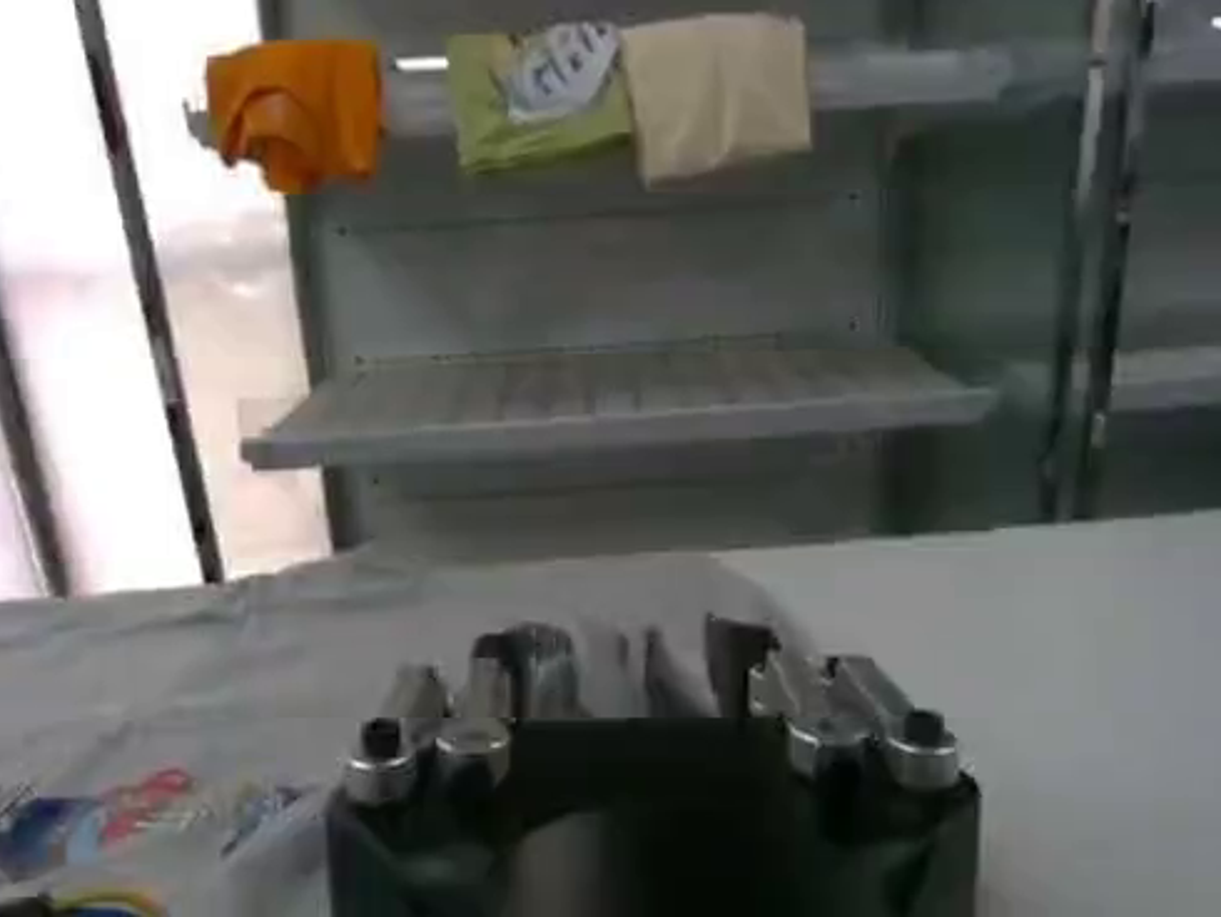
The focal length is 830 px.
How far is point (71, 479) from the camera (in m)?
1.639
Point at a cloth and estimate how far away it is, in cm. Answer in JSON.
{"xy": [713, 68], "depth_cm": 86.8}
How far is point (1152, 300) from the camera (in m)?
1.325
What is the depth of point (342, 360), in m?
1.319
